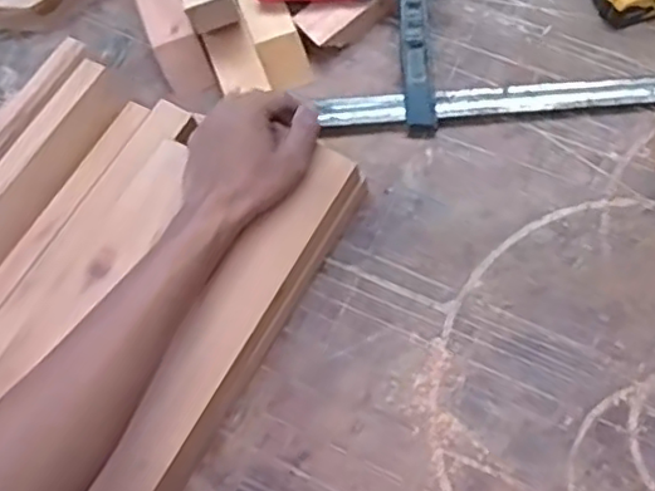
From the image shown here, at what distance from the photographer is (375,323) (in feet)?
2.018

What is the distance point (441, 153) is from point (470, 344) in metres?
0.169

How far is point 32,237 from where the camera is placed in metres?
0.620

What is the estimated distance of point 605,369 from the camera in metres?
0.584

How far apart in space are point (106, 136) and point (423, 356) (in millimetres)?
320

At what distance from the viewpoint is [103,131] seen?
642 millimetres

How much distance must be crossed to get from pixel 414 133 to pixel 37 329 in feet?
1.102

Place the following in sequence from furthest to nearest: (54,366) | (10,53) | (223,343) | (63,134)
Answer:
(10,53)
(63,134)
(223,343)
(54,366)

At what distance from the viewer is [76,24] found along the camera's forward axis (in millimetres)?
735

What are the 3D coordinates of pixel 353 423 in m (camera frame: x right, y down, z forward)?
(0.023, 0.136, 0.595)

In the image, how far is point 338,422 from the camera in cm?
59.7

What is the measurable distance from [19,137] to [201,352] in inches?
9.17

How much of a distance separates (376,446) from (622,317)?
0.222m

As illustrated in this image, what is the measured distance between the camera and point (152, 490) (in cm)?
54.5

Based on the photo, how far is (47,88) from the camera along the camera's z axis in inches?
25.10

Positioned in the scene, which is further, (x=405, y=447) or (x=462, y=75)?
(x=462, y=75)

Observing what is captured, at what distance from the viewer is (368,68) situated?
2.290 ft

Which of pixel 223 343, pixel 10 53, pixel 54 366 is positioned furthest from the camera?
pixel 10 53

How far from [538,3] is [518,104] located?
0.121 metres

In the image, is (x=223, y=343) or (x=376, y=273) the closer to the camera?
(x=223, y=343)

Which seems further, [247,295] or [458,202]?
[458,202]

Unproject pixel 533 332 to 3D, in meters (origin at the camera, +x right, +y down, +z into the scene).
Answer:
(0.169, 0.071, 0.601)

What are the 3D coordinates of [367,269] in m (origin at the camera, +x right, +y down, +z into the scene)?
(0.035, 0.019, 0.628)
